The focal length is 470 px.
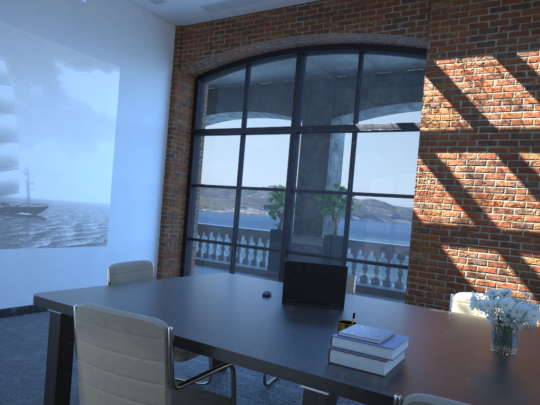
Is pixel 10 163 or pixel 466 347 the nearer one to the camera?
pixel 466 347

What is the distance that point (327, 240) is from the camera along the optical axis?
239 inches

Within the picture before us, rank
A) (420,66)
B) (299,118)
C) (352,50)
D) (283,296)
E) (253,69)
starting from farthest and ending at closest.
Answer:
(253,69) → (299,118) → (352,50) → (420,66) → (283,296)

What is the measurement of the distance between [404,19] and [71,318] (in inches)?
179

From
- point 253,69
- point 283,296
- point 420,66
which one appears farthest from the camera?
point 253,69

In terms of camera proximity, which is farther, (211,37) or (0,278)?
(211,37)

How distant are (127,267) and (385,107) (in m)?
3.75

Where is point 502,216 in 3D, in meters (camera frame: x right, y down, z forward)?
(2.26, -0.05, 4.55)

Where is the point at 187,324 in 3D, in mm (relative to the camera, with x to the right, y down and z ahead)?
(-399, 498, 2262)

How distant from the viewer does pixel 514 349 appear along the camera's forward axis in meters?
2.17

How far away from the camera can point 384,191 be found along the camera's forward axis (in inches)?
223

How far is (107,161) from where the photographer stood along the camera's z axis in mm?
6075

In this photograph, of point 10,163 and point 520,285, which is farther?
point 10,163

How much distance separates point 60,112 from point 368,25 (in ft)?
12.2

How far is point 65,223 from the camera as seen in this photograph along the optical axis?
18.5 ft

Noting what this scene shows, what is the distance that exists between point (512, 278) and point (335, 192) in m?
2.29

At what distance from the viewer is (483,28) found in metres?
4.69

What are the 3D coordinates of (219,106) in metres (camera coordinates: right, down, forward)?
(-0.77, -1.73, 7.05)

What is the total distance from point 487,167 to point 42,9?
16.6 feet

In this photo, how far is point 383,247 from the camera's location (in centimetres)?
566

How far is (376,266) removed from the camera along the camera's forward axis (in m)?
5.70

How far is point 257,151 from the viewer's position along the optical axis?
263 inches

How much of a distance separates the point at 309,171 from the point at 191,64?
7.81 ft
